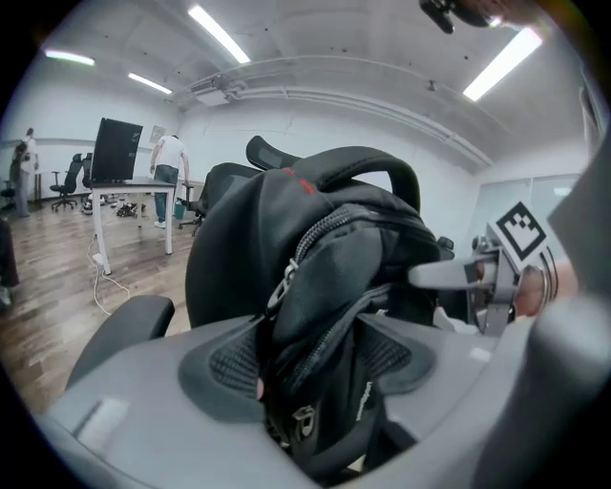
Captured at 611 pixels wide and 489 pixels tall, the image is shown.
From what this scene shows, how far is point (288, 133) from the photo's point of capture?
8.586ft

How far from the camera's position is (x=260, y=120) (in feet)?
8.795

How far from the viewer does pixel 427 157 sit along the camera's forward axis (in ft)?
6.898

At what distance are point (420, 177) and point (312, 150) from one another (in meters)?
2.184

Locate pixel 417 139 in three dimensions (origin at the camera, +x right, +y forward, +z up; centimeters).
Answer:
(217.7, 208.2, 207.0)

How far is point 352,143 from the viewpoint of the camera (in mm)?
2399

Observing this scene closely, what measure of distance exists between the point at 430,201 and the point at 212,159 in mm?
5153

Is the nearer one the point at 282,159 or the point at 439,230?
the point at 282,159

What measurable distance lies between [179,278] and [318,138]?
318.0 centimetres

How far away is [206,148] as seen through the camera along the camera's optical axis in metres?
3.062

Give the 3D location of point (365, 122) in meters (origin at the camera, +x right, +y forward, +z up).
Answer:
(1.132, 2.262, 2.416)

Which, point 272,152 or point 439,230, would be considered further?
point 439,230

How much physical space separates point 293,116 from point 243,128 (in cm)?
127.2

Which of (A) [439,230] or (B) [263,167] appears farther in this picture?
(A) [439,230]

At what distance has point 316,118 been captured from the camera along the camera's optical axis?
8.035ft

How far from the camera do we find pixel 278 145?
2703 mm

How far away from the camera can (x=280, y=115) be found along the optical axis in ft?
8.450

